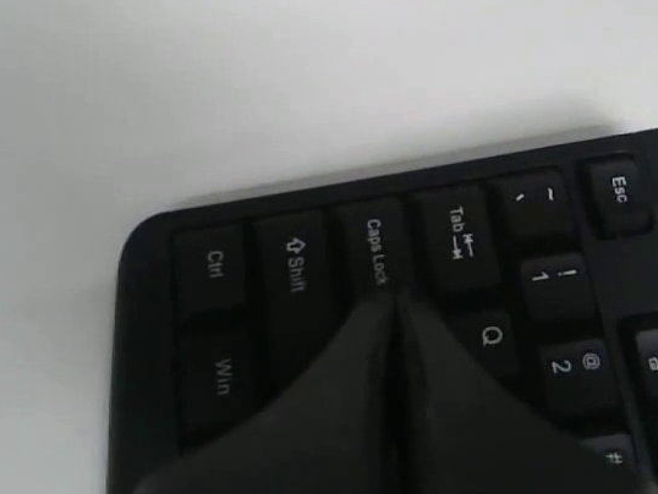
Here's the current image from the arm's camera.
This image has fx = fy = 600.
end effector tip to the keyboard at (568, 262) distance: 46 millimetres
